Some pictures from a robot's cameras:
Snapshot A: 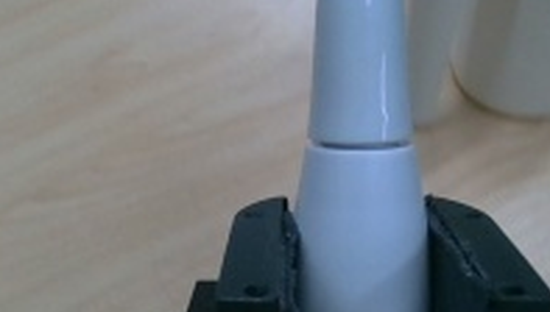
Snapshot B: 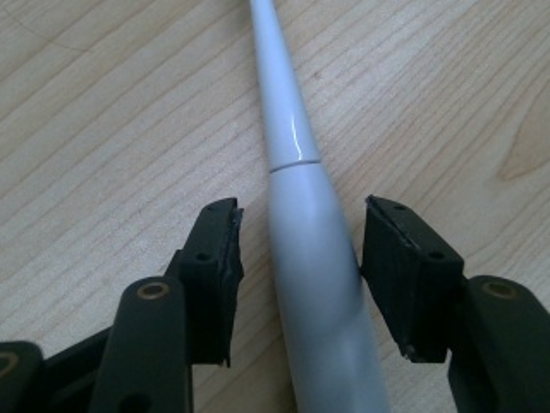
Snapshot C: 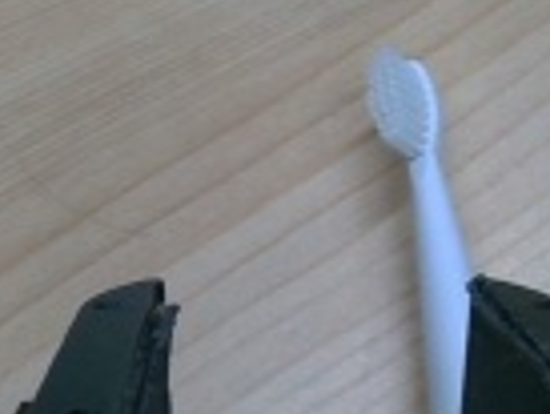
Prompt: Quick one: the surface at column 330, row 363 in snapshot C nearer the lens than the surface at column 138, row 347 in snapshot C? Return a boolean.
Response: false

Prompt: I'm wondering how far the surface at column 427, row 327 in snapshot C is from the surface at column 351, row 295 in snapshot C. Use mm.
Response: 17

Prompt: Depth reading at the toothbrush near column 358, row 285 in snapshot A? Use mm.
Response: 89

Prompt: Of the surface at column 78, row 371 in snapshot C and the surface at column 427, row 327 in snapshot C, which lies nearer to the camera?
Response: surface at column 78, row 371 in snapshot C

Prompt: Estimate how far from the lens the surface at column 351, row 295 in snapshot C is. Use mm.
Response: 185

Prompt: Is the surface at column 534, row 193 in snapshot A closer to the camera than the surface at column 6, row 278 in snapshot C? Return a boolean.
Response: false

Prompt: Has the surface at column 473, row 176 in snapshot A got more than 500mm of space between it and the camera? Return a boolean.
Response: false

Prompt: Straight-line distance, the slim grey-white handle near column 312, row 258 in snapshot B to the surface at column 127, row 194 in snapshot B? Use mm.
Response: 67

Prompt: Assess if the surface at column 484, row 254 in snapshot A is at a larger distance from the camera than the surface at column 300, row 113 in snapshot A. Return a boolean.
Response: false

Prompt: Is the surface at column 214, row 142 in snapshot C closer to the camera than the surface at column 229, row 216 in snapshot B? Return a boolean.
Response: false

